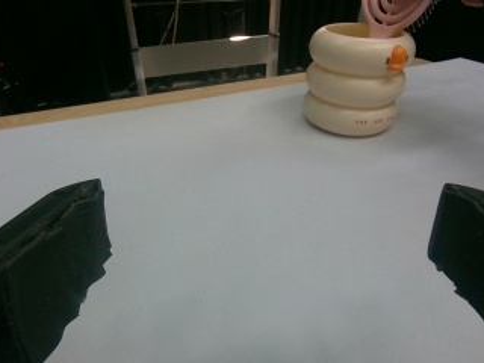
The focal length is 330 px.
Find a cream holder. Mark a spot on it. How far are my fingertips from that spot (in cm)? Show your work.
Where the fingertips would meet: at (265, 203), depth ≈ 11.4 cm
Cream holder: at (356, 82), depth ≈ 31.6 cm
Ahead = object depth - fingertip depth = 31.6 - 11.4 = 20.2 cm
Right of the fingertips ≈ 10.5 cm
Down from the fingertips ≈ -10.4 cm
Total distance = sqrt(ahead^2 + right^2 + down^2) = sqrt(20.2^2 + 10.5^2 + (-10.4)^2) = 25.0 cm
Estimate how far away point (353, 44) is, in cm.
30.2
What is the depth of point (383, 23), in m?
0.311
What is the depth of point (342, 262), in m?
0.212
